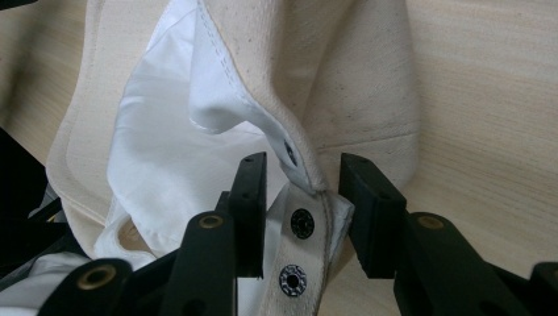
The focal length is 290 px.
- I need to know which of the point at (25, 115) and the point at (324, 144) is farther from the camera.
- The point at (25, 115).
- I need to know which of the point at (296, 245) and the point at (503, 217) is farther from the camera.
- The point at (503, 217).
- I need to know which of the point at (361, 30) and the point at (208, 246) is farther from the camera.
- The point at (361, 30).
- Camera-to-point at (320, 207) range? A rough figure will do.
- 0.08 m.
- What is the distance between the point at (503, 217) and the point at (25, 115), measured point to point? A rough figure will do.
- 0.44 m.
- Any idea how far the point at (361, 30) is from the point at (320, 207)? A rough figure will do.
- 0.08 m.
